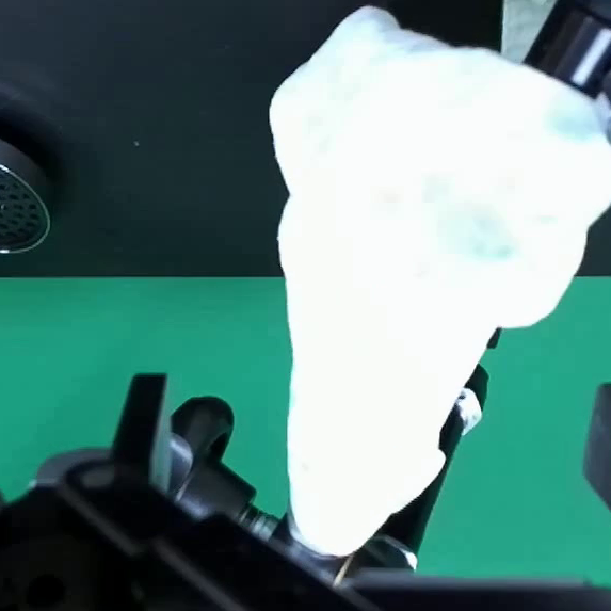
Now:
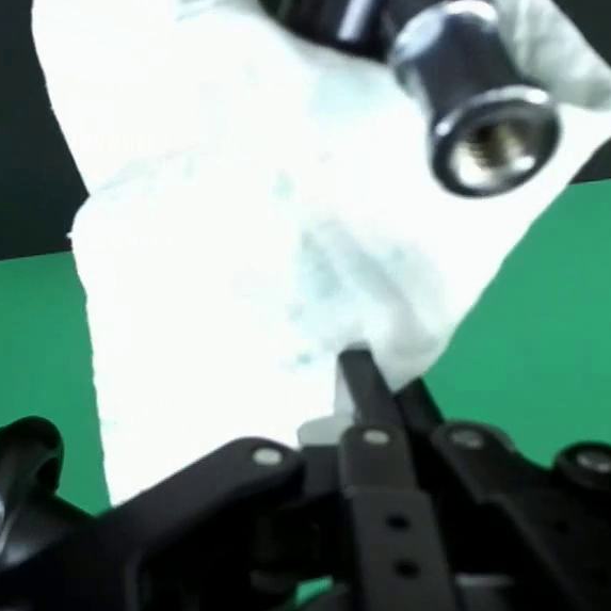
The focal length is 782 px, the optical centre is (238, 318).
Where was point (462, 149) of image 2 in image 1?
out of view
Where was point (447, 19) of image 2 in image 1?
out of view
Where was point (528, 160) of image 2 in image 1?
out of view
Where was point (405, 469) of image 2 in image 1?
on the gripper
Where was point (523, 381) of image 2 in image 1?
out of view
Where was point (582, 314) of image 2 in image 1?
out of view
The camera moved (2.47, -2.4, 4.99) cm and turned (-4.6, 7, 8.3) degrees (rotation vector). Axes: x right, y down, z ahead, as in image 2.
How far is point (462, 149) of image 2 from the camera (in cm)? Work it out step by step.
Same point in image 1: out of view, so can't triangulate
Depth by eye ~ 9.4 cm
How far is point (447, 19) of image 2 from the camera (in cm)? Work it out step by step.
Same point in image 1: out of view, so can't triangulate
Depth by eye ~ 10.2 cm
